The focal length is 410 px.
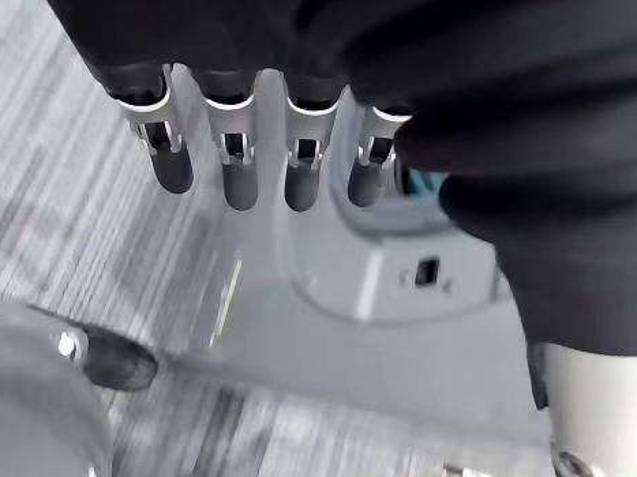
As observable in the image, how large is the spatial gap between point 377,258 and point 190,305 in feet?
1.184

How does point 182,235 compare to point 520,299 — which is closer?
point 520,299

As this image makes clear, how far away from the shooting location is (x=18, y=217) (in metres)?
0.499

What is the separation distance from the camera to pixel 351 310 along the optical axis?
30.7 cm

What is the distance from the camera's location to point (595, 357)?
72mm

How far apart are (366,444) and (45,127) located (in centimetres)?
65.8

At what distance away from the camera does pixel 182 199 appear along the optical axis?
1.958 ft

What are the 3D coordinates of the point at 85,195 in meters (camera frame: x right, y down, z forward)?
(-0.300, -0.054, 0.538)

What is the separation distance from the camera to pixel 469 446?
8.80 inches

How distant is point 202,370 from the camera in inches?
21.94

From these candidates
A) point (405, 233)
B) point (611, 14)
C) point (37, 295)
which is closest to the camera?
point (611, 14)

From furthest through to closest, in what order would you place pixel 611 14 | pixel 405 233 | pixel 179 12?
pixel 405 233 → pixel 179 12 → pixel 611 14

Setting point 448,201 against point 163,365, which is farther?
point 163,365

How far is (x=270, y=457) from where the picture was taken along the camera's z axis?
58.9 cm

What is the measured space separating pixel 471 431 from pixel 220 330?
0.395 m

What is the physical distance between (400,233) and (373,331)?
72mm

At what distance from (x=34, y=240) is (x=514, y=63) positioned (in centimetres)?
58.3

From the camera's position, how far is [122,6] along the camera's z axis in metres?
0.073

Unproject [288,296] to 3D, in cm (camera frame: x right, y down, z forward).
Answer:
(-3.0, 5.8, 40.3)

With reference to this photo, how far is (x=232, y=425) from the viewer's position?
0.572 meters

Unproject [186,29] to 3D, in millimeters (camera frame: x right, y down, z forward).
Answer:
(-24, -38, 77)

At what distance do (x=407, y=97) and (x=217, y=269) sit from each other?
1.856 ft

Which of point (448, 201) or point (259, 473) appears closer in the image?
point (448, 201)
